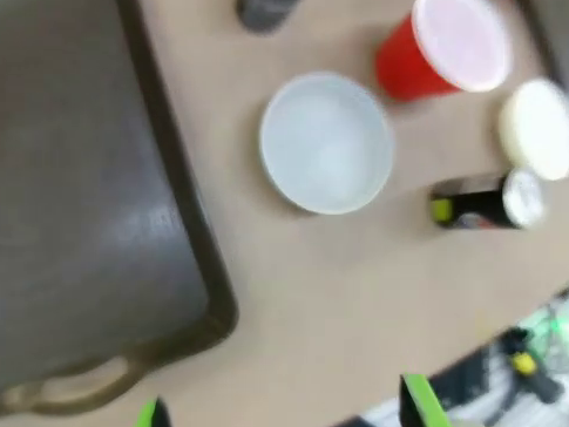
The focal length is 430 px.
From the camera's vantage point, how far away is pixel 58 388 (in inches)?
11.74

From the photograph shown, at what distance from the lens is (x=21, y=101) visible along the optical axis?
0.279 metres

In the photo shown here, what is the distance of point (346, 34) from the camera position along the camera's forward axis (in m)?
0.414

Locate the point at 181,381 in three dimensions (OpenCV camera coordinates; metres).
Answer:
(-0.089, 0.147, 0.344)

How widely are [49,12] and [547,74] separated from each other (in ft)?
1.864

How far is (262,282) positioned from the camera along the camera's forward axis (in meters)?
0.375

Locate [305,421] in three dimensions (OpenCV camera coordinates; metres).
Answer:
(0.023, 0.208, 0.392)

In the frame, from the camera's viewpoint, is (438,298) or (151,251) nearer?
(151,251)

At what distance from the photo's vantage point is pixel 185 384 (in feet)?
1.136

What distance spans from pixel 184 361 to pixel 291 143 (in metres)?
0.209

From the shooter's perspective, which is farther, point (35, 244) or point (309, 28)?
point (309, 28)

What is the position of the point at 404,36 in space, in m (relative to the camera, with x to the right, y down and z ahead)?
(0.105, -0.154, 0.341)

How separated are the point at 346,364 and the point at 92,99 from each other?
1.123 ft

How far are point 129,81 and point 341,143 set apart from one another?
0.190 m

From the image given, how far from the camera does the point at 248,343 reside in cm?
37.0

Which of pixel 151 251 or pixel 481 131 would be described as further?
pixel 481 131

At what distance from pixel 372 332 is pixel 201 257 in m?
0.199

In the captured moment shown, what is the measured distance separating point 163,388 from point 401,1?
1.576ft

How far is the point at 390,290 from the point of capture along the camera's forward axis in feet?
1.416

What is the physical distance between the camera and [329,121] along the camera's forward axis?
369 millimetres

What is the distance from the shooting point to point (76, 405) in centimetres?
30.3
